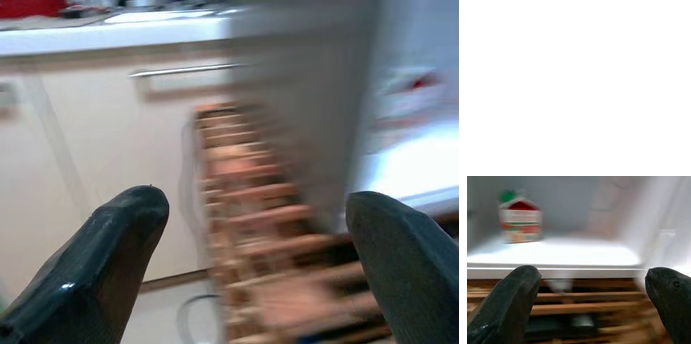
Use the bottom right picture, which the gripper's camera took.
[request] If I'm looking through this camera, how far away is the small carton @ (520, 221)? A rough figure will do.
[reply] Seen from the camera, the small carton @ (520, 221) lies at a depth of 337 millimetres.
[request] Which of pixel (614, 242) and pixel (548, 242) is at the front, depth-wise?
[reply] For pixel (614, 242) versus pixel (548, 242), closer to the camera is pixel (548, 242).
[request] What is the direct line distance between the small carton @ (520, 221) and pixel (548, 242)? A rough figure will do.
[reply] Pixel (548, 242) lies at a distance from the small carton @ (520, 221) of about 79 millimetres.
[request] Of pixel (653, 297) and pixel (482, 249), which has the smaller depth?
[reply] In the depth comparison of pixel (653, 297) and pixel (482, 249), the closer one is pixel (653, 297).
